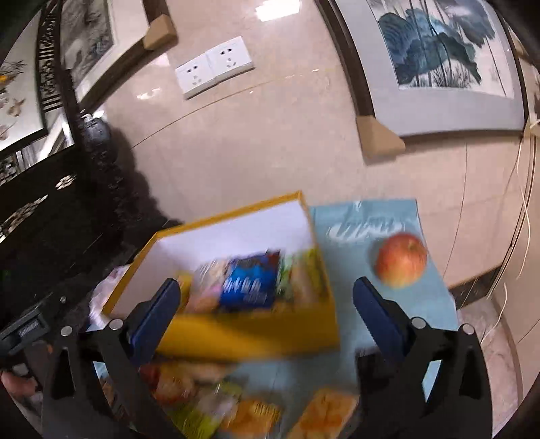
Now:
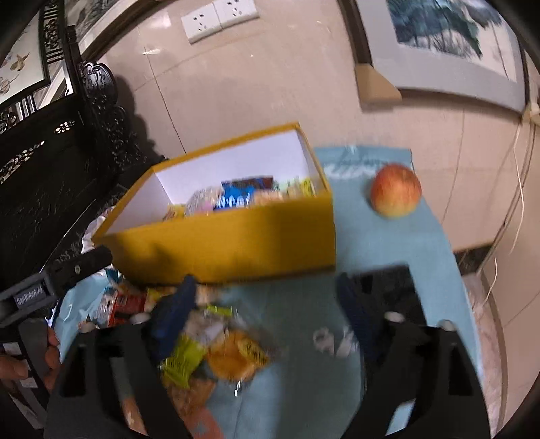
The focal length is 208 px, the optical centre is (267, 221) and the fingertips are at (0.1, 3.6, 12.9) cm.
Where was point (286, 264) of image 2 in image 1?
[293, 348]
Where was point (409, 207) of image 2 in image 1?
[415, 278]
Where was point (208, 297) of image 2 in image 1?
[219, 374]
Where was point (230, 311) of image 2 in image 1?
[240, 387]
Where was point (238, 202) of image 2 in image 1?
[244, 285]
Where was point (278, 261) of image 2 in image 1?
[285, 347]
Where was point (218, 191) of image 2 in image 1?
[224, 264]
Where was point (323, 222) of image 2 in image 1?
[326, 322]
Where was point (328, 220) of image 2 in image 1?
[329, 322]
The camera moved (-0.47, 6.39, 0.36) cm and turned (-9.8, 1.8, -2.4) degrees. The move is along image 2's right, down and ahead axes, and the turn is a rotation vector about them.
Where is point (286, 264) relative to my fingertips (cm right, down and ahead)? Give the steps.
In image 1: (293, 348)
Lens distortion: too large to triangulate
Estimated depth ≈ 22.5 cm
Right of the camera ≈ 2.1 cm
Down from the camera ≈ 4.8 cm
From the fingertips = (right, down, depth) - fingertips = (2.1, 4.8, 22.5) - (0.1, 3.6, 12.9) = (2.0, 1.2, 9.6) cm
Is that point where the fingertips would close? no
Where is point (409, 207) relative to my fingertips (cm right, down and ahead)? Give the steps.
In image 1: (415, 278)
Lens distortion: too large to triangulate
Estimated depth ≈ 23.5 cm
Right of the camera ≈ 19.4 cm
Down from the camera ≈ -1.9 cm
From the fingertips = (right, down, depth) - fingertips = (19.4, -1.9, 23.5) - (0.1, 3.6, 12.9) = (19.3, -5.5, 10.6) cm
Is that point where the fingertips would close? no
